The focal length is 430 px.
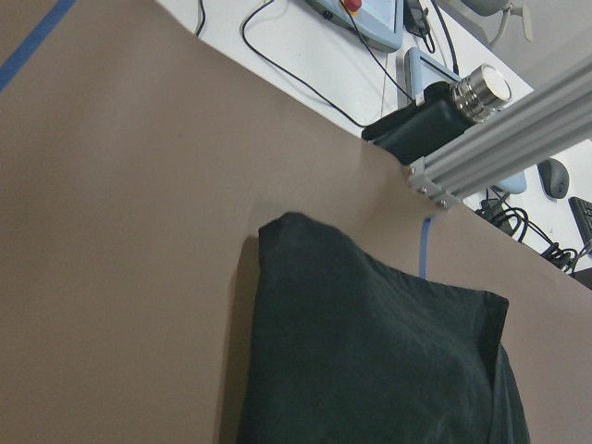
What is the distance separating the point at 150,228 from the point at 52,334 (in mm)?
91

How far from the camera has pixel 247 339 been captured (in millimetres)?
315

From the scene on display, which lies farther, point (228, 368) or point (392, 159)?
point (392, 159)

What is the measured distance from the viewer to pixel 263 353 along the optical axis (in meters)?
0.313

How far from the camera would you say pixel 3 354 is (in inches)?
9.12

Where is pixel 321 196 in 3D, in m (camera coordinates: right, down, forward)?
(0.024, -0.027, 0.414)

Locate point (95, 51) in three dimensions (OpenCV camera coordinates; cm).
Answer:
(-15.7, -13.5, 33.6)

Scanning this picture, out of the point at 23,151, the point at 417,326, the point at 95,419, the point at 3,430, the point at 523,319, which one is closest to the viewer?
the point at 3,430

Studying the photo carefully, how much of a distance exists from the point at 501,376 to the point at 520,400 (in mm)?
35

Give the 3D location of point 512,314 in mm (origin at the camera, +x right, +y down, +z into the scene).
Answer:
(263, 109, 522)

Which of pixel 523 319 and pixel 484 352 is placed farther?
pixel 523 319

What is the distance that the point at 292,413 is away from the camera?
1.020 feet

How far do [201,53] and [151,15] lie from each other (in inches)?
2.03

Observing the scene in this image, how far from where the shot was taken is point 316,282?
14.43 inches

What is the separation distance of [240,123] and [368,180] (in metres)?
0.153

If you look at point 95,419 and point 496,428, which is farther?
point 496,428

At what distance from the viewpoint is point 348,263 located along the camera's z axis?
0.391 m

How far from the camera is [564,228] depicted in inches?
37.32

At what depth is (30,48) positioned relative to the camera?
0.306 meters

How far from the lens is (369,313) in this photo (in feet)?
1.263

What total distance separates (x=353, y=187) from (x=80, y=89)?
0.855ft

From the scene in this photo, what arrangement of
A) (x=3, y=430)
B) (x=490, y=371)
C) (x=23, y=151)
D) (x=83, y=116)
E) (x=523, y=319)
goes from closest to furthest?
(x=3, y=430)
(x=23, y=151)
(x=83, y=116)
(x=490, y=371)
(x=523, y=319)

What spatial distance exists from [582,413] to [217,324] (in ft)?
1.614
